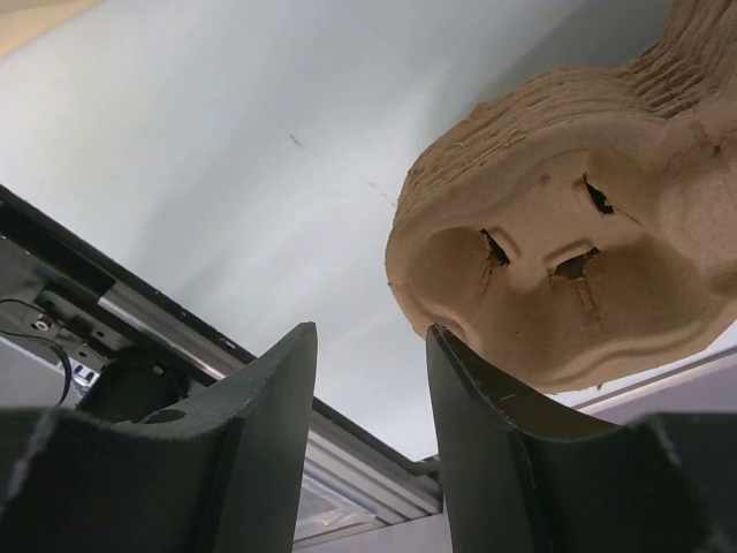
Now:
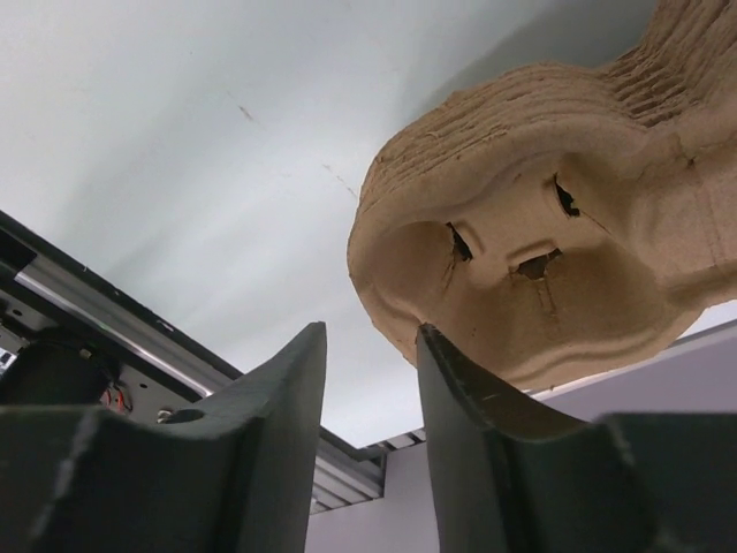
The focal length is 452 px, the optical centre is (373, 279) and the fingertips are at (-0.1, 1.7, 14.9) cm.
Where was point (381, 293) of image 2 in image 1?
[420, 300]
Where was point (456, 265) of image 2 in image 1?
[493, 270]
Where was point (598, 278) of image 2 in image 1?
[638, 273]
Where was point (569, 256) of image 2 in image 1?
[607, 254]
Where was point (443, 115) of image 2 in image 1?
[469, 126]
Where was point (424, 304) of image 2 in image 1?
[462, 309]
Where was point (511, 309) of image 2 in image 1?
[552, 310]
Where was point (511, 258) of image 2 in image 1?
[549, 260]
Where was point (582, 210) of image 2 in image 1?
[615, 207]
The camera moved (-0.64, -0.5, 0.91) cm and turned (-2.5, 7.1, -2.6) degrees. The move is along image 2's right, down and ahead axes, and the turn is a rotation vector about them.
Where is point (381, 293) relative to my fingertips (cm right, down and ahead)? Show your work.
In image 1: (420, 300)
Lens distortion: small
Corrected for the turn = (420, 300) rotated by (2.5, -7.1, 2.6) degrees = (363, 281)
Disparity in x = 363 - 381 = -18 px
Pixels from centre = 363 - 373 = -10 px
Depth = (focal length × move right - pixels from centre × move ahead) / disparity = (452 × (-0.64) - (-10) × 0.91) / (-18) = (-289.28 - (-9.1)) / (-18) = -280.18 / (-18) = 15.6 cm
Right of the camera = (x - centre x) × depth / focal length = (381 - 373) × 15.6 / 452 = 0.3 cm
Down from the camera = (y - centre y) × depth / focal length = (293 - 279) × 15.6 / 452 = 0.5 cm
From the fingertips = (right, down, depth) - fingertips = (0.3, 0.5, 15.6) - (-0.1, 1.7, 14.9) = (0.4, -1.2, 0.7) cm
Is that point where the fingertips would close? maybe
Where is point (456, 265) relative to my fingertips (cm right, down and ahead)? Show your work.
In image 1: (493, 270)
Lens distortion: small
Corrected for the turn = (493, 270) rotated by (2.5, -7.1, 2.6) degrees = (436, 255)
Disparity in x = 436 - 456 = -20 px
Pixels from centre = 436 - 373 = 63 px
Depth = (focal length × move right - pixels from centre × move ahead) / disparity = (452 × (-0.64) - 63 × 0.91) / (-20) = (-289.28 - 57.33) / (-20) = -346.61 / (-20) = 17.3 cm
Right of the camera = (x - centre x) × depth / focal length = (456 - 373) × 17.3 / 452 = 3.2 cm
Down from the camera = (y - centre y) × depth / focal length = (265 - 279) × 17.3 / 452 = -0.5 cm
From the fingertips = (right, down, depth) - fingertips = (3.2, -0.5, 17.3) - (-0.1, 1.7, 14.9) = (3.3, -2.2, 2.4) cm
Is that point where the fingertips would close? no
